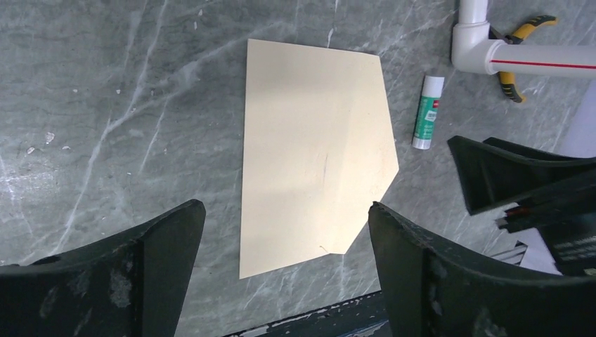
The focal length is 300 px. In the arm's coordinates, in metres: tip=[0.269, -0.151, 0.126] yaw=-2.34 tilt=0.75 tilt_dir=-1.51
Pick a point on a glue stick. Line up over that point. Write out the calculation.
Glue stick: at (433, 81)
Spot straight below the gripper: (213, 147)
Error right in the picture ≈ 0.234 m
Error up in the picture ≈ 0.046 m
Picture right, in the arm's axes = (cos(yaw), sin(yaw)) = (cos(-2.34), sin(-2.34)) = (-0.696, -0.718)
Picture up, in the arm's axes = (-sin(yaw), cos(yaw)) = (0.718, -0.696)
Move = error right × picture right + error up × picture up = 0.234 × (-0.696, -0.718) + 0.046 × (0.718, -0.696) = (-0.130, -0.200) m
New position = tip + move = (0.269, -0.151) + (-0.130, -0.200) = (0.139, -0.351) m
Distance to move = √((-0.130)² + (-0.200)²) = 0.239 m
Lined up already (within 0.02 m)? 0.239 ≥ 0.02, so no
